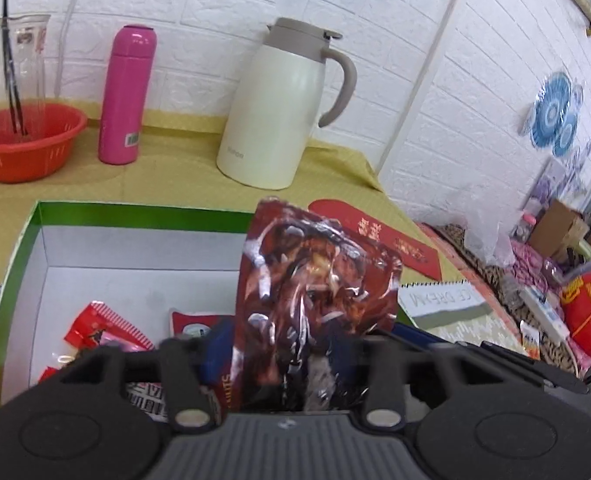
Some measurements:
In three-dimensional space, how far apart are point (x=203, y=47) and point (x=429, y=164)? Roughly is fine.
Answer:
about 61 centimeters
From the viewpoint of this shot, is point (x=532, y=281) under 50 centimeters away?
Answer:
no
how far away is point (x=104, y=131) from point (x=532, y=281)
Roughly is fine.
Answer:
about 115 centimeters
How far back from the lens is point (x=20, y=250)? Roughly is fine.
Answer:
about 16 centimeters
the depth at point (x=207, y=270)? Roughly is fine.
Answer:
about 30 centimeters
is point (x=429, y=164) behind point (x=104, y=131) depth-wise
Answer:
yes
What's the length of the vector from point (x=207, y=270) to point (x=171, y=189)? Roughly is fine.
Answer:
about 17 centimeters
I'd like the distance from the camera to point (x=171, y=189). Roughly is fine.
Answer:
about 41 centimeters
